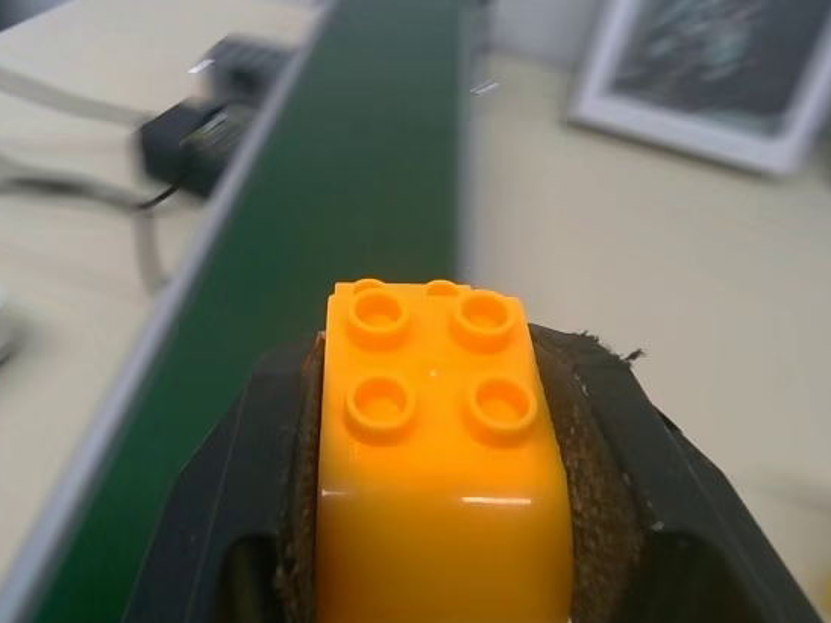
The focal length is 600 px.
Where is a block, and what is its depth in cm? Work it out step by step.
Position in the image: (442, 460)
Endpoints: (320, 466), (563, 466)
Size in the image = 563 - 320 = 243 px
Real size ≈ 3.0 cm
Depth = focal length × real size / size in the image = 600 × 3.0 / 243 = 7.4 cm
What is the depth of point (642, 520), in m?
0.06
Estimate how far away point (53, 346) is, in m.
0.26
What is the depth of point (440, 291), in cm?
10.0
